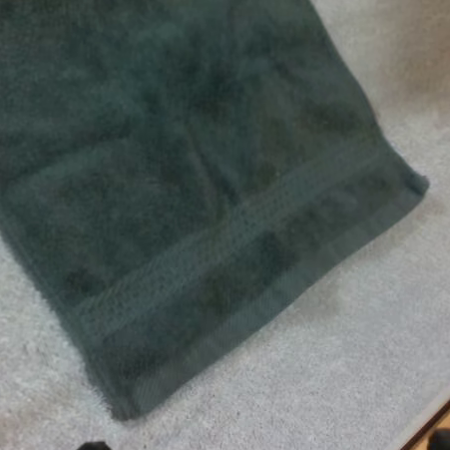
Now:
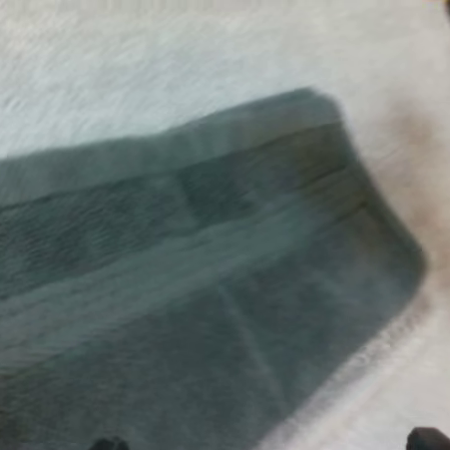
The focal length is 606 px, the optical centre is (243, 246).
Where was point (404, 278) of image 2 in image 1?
[365, 146]
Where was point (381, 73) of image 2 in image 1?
out of view
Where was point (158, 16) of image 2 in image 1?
out of view
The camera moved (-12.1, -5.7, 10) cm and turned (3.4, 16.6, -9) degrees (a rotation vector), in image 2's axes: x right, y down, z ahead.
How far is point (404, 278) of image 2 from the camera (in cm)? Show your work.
In image 1: (365, 146)
Lens distortion: small
Corrected for the turn = (365, 146) rotated by (-3.4, -16.6, 9) degrees = (199, 190)
Shift in x = 199 - 404 = -205 px
Pixels from centre = 199 - 243 = -44 px
Depth = (focal length × move right - pixels from centre × move ahead) / shift = (606 × (-12.1) - (-44) × 10) / (-205) = (-7332.6 - (-440)) / (-205) = -6892.6 / (-205) = 33.6 cm
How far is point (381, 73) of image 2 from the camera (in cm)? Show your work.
In image 1: out of view, so can't triangulate
Depth by eye ≈ 38.0 cm
